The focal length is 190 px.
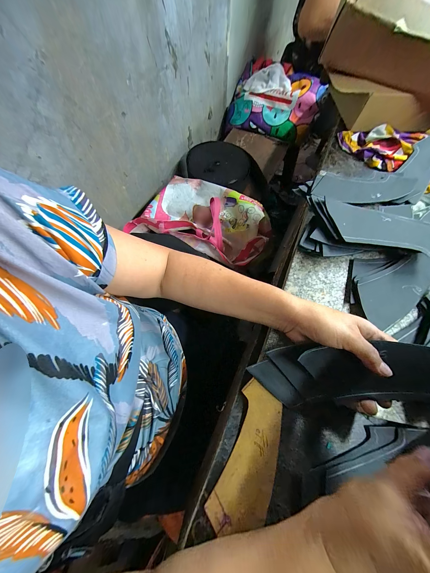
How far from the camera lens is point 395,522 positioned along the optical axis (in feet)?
0.445

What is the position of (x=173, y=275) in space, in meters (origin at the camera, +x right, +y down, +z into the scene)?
(-0.064, -0.016, 0.297)

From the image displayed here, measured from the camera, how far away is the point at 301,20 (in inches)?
24.66

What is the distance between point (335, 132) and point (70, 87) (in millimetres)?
581

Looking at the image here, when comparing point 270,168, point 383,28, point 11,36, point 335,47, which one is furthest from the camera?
point 270,168

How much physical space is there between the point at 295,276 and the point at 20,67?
53.8 centimetres

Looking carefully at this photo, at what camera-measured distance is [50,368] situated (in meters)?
0.161

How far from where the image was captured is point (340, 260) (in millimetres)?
316

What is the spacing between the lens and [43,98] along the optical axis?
334 millimetres

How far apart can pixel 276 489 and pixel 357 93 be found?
0.728m

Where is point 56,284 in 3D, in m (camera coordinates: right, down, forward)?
(-0.141, -0.002, 0.169)

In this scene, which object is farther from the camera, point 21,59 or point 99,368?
point 21,59

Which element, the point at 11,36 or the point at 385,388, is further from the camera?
the point at 11,36

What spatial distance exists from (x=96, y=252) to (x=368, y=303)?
358 millimetres

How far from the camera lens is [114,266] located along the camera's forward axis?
0.724 feet

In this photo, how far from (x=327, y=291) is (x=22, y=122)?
57.2 centimetres

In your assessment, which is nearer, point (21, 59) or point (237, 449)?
point (237, 449)

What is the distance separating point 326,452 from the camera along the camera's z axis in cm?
23.7

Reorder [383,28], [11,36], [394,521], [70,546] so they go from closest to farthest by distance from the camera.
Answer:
[394,521]
[70,546]
[11,36]
[383,28]

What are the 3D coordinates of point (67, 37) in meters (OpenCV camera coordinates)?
(-0.248, -0.420, 0.321)

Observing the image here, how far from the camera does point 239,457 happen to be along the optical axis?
0.231m

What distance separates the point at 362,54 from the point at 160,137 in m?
0.547

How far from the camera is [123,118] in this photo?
474 millimetres
